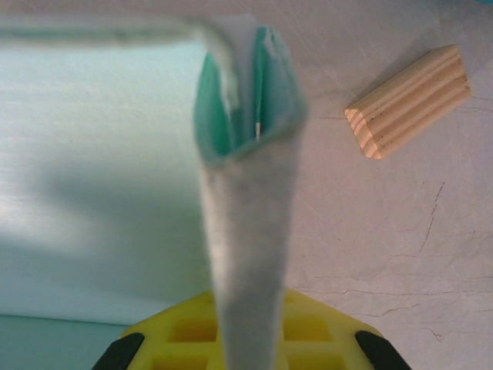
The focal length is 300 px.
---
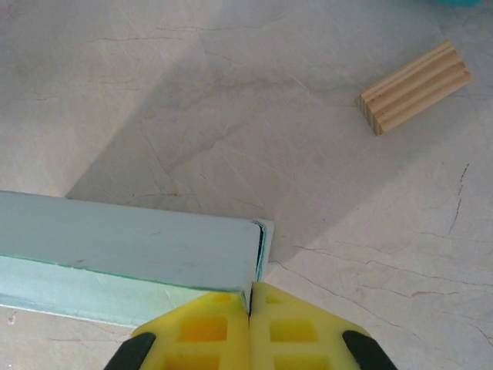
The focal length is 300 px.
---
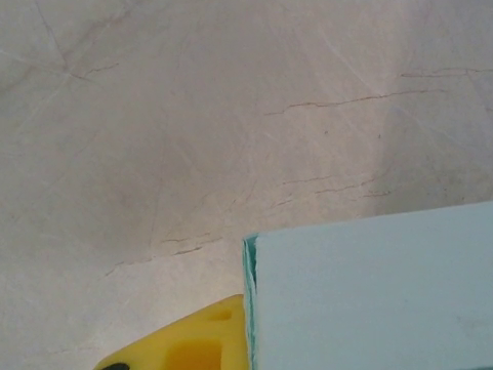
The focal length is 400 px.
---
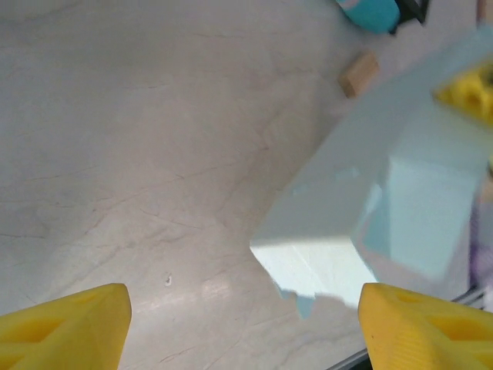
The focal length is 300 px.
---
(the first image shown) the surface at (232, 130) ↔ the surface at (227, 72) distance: 2.8 cm
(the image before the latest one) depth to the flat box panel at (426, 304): 6.7 cm
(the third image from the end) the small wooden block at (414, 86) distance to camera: 18.1 cm
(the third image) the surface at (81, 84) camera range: 13.1 cm
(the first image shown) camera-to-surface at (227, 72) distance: 14.3 cm
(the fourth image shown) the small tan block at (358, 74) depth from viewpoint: 36.4 cm
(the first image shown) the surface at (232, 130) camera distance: 14.2 cm
